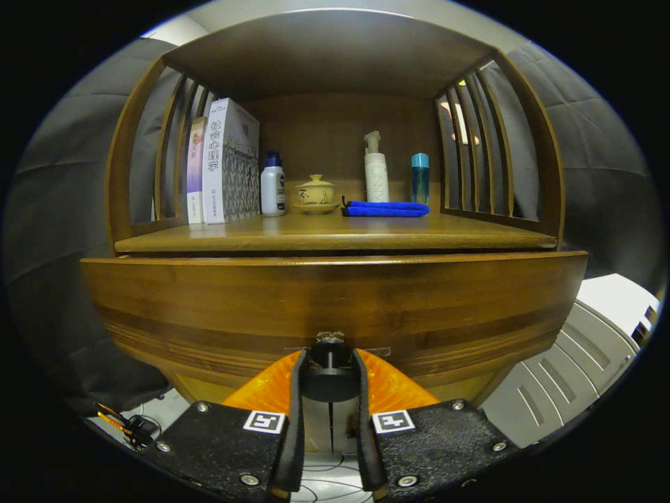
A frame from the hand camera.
- Verify: the spot at (415, 418) has smaller depth from the camera than the slim blue bottle at (420, 178).
- Yes
- Estimate the depth separation of the tall pump bottle at (375, 171) relative to the countertop at (333, 241). (in centimetres) Round it.
- 22 cm
- Looking at this photo, what's the depth of the blue cap at (274, 161) in centimetres? Round it.
- 37 cm
- Tell me the distance between the camera and the saucer at (316, 209). (in centimetres) Round it.
- 40 cm
- Is it the spot at (169, 321) or the folded blue cloth at (386, 209) that's farther from the camera?
- The folded blue cloth at (386, 209)
